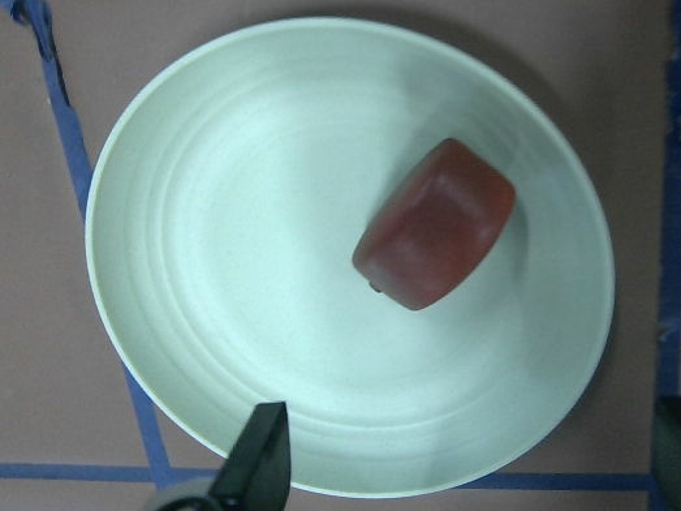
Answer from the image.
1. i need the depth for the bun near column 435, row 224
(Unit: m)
Roughly 0.186 m from the viewpoint.
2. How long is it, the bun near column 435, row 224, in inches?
Roughly 2.3 in.
